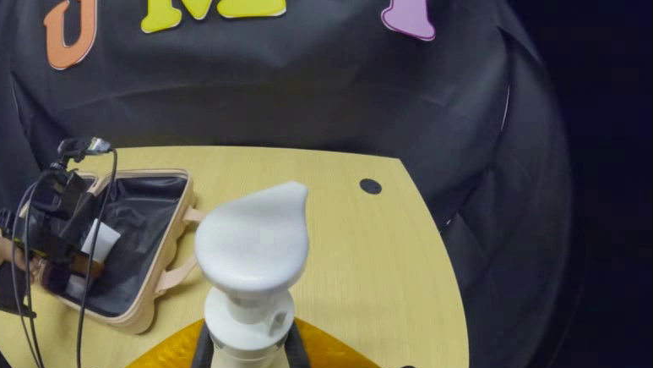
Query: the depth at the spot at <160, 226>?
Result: 17.0 in
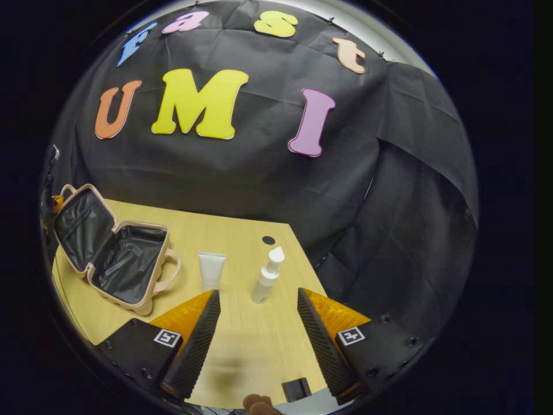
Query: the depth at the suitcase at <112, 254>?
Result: 15.2 in
